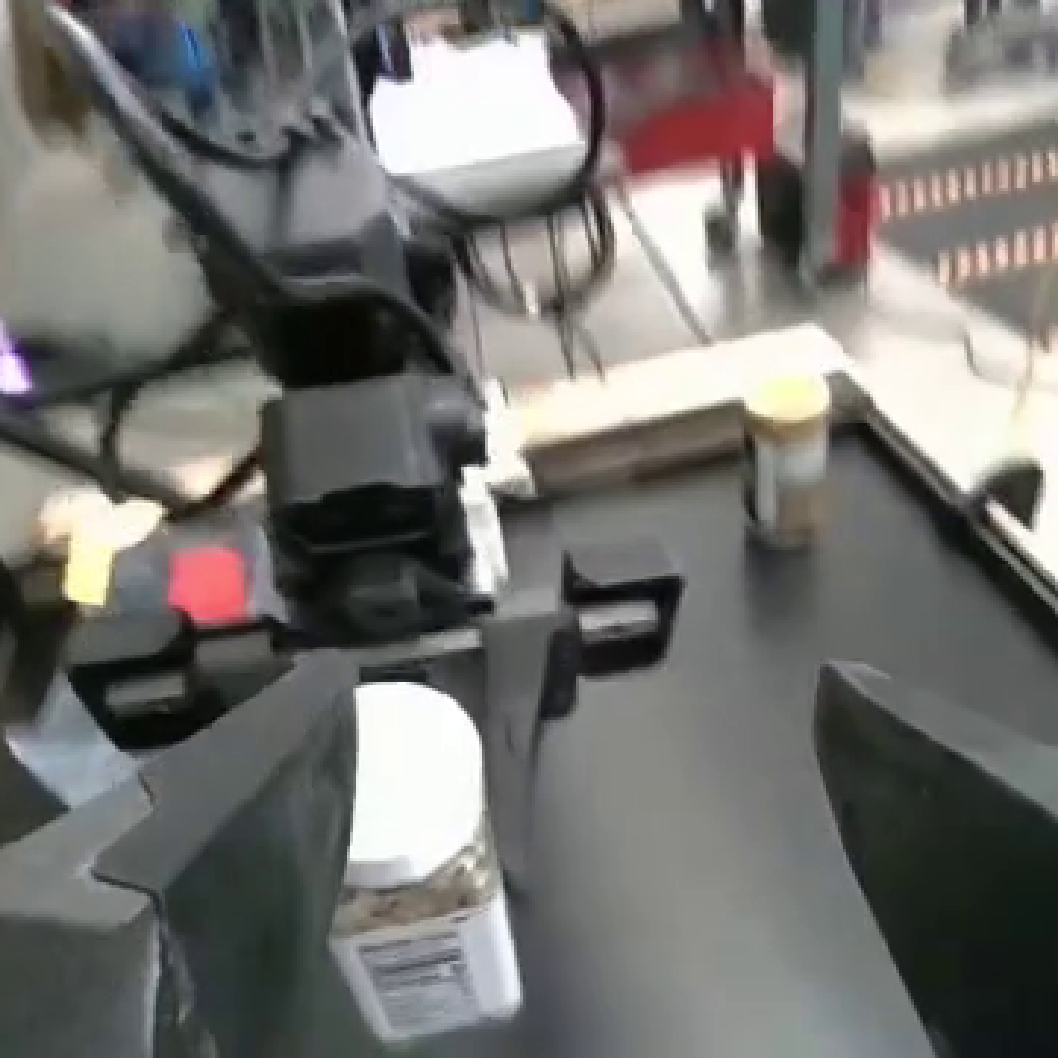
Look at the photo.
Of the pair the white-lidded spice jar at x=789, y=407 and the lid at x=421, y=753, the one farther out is the white-lidded spice jar.
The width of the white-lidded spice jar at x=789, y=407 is 5.7 cm.
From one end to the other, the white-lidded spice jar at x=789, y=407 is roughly 12.4 cm.
